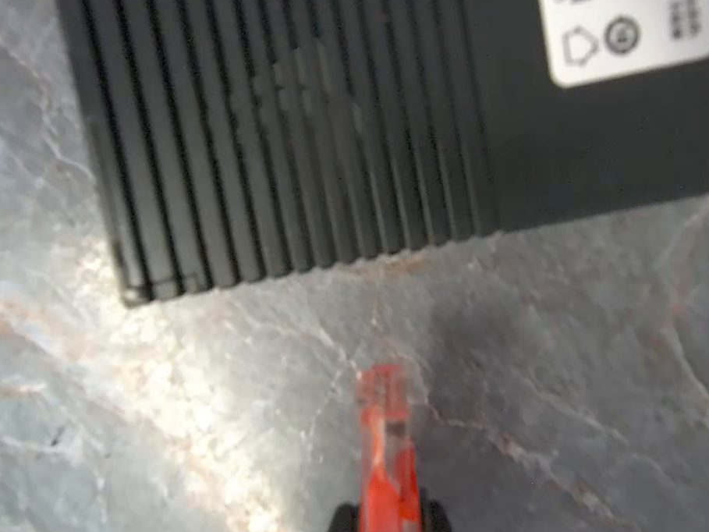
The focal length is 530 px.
Q1. What's the additional depth of the plug at (387, 425) compared with the point at (306, 1)?
A1. About 3.1 centimeters.

Q2. Compute the depth of the point at (662, 104) in camera coordinates.
A2. About 6.1 centimeters.

Q3. How much extra distance from the camera does the point at (547, 490) have compared with the point at (509, 191)?
A3. About 3.3 centimeters.

Q4. Can you measure the point at (306, 1) to the plug at (387, 425)?
A4. About 6.7 centimeters.

Q5. How far is the point at (509, 191) located from the point at (547, 490)?
A5. About 6.0 centimeters.

Q6. For this image, determine the depth of the point at (140, 322).
A6. About 10.3 centimeters.

